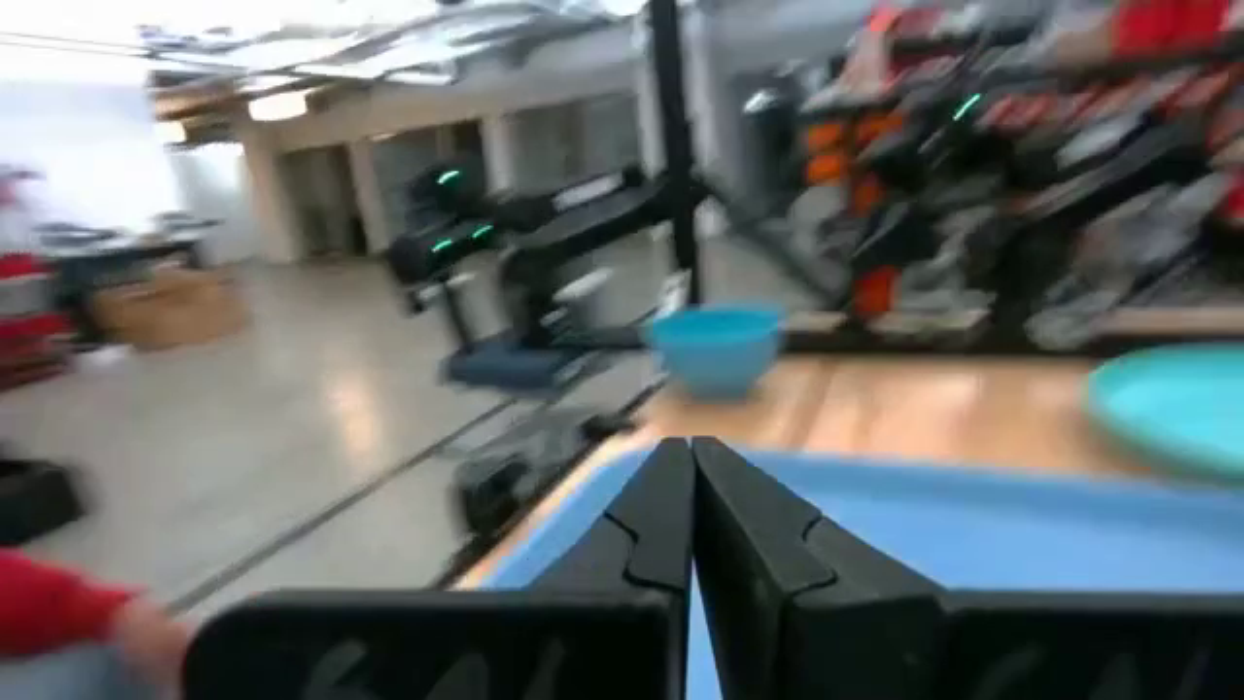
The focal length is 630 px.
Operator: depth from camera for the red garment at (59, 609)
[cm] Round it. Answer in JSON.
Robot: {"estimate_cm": 50}
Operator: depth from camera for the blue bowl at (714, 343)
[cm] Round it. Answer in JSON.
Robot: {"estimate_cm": 61}
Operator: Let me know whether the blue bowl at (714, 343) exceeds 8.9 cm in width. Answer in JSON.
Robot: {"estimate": true}
